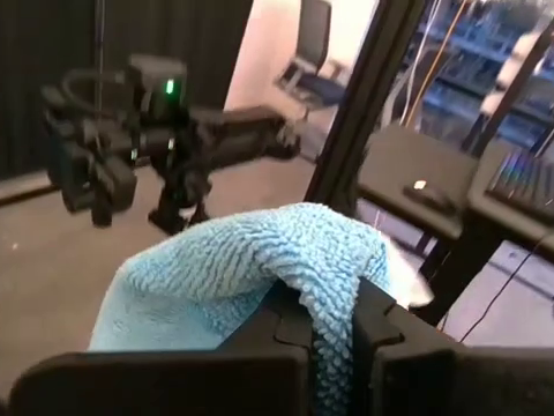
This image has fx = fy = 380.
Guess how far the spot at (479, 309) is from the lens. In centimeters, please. About 210.8 cm
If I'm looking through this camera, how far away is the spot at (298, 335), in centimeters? About 6.2 cm
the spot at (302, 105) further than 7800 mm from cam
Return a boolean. False
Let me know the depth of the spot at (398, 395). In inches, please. About 2.0 in
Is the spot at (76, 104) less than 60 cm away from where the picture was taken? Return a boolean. True
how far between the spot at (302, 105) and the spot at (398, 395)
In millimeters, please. About 3314 mm
